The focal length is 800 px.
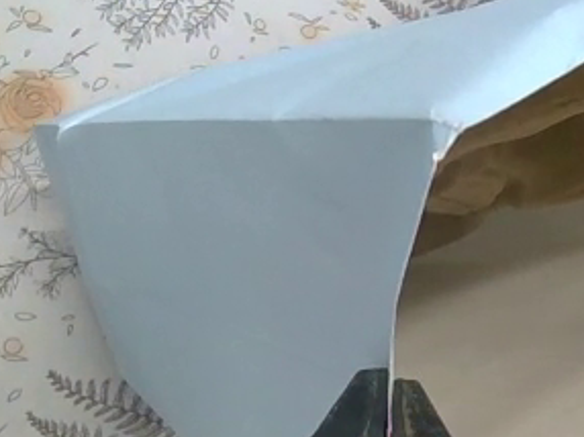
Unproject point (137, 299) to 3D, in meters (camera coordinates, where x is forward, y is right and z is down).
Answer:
(0.267, -0.049, 0.027)

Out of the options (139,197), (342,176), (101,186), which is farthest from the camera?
(101,186)

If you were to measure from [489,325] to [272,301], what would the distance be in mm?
143

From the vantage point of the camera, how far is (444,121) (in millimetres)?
108

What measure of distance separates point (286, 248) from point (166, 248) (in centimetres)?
7.3

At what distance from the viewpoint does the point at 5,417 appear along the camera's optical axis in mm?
358

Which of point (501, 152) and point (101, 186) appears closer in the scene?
point (101, 186)

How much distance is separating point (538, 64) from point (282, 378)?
0.097 meters

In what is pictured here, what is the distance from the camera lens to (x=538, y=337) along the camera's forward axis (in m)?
0.276

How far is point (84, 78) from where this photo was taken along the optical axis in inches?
16.13

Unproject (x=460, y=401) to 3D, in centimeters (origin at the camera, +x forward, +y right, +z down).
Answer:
(24.9, 5.4, 5.8)

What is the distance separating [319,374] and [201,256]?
0.180 ft

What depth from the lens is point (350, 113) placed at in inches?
5.19

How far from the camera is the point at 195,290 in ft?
0.713

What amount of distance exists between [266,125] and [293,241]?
0.075 ft

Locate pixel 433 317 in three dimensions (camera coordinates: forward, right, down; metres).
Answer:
(0.308, 0.056, 0.039)

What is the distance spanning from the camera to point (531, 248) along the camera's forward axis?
0.344 meters

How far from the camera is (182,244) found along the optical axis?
21.5cm

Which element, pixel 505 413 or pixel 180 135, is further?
pixel 505 413

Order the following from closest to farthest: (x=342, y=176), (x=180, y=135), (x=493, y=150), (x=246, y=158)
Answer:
(x=342, y=176) → (x=246, y=158) → (x=180, y=135) → (x=493, y=150)

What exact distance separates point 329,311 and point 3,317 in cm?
25.7

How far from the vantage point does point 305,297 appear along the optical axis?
16.0 centimetres

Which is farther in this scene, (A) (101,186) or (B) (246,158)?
(A) (101,186)
